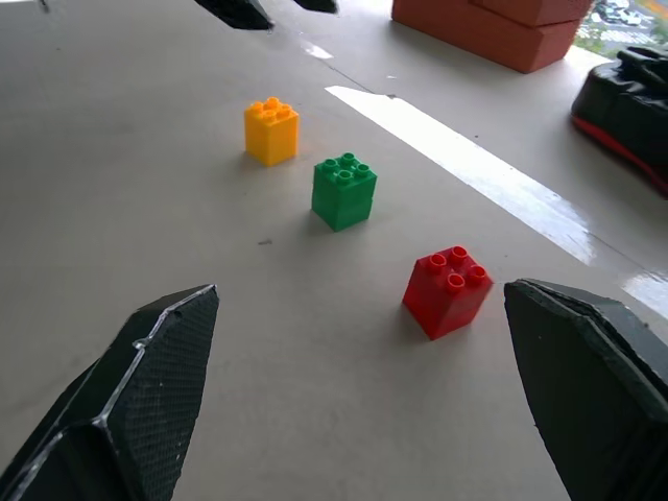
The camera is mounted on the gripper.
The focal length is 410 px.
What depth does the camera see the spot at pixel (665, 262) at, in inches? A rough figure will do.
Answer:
Roughly 11 in from the viewpoint.
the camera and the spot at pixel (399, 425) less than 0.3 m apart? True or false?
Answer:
True
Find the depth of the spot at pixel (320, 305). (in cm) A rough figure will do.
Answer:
It's 23 cm away.
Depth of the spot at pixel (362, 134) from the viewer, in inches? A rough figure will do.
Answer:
Its depth is about 15 in.
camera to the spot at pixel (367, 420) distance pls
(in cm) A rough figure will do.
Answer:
About 19 cm.
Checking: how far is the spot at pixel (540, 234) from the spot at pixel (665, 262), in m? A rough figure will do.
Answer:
Looks like 0.08 m.
